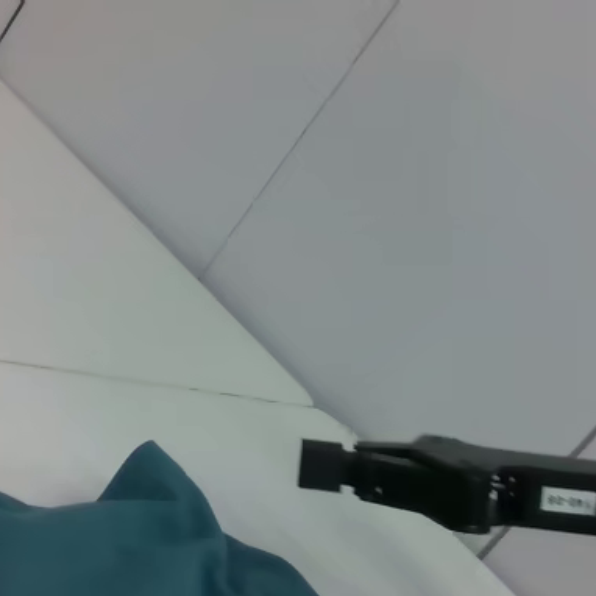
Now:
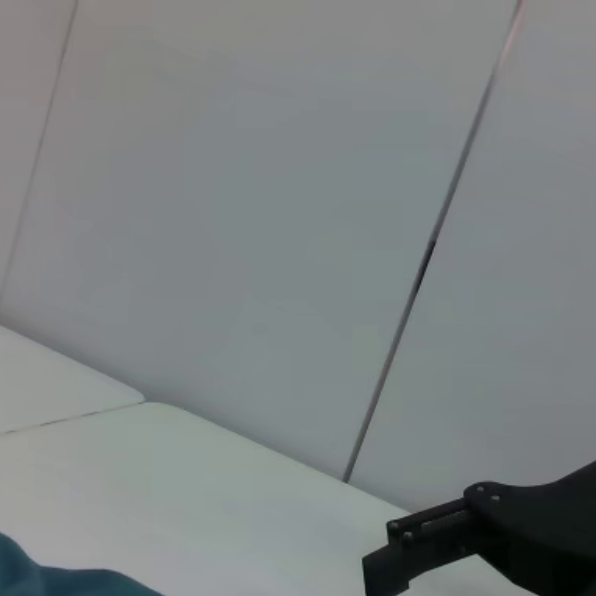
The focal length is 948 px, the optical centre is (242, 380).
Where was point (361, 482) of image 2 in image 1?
[493, 562]
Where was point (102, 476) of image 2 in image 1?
[265, 463]
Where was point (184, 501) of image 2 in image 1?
[333, 517]
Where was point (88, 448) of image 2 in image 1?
[257, 431]
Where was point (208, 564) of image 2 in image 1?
[343, 587]
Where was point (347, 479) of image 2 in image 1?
[482, 556]
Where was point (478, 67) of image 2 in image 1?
out of view
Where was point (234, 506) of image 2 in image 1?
[376, 540]
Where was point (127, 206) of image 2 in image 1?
[366, 217]
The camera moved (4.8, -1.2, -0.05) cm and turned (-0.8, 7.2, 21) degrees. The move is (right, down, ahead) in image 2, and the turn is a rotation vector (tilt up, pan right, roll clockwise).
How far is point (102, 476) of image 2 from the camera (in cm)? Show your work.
In image 1: (265, 463)
Lens distortion: small
With the camera's turn undone = (265, 463) rotated by (0.8, -7.2, -21) degrees = (174, 458)
Shift in x = 174 − 102 = 72 px
Pixels from centre = 174 − 242 = -68 px
Depth = (focal length × move right − pixels from centre × move ahead) ÷ shift = (948 × 4.8 − (-68) × (-0.05)) ÷ 72 = (4550.4 − 3.4) ÷ 72 = 4547 ÷ 72 = 63.2 cm
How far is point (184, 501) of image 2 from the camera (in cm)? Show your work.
In image 1: (333, 517)
Lens distortion: small
With the camera's turn undone = (333, 517) rotated by (0.8, -7.2, -21) degrees = (256, 483)
Shift in x = 256 − 184 = 72 px
Pixels from centre = 256 − 242 = 14 px
Depth = (focal length × move right − pixels from centre × move ahead) ÷ shift = (948 × 4.8 − 14 × (-0.05)) ÷ 72 = (4550.4 − (-0.7)) ÷ 72 = 4551.1 ÷ 72 = 63.2 cm
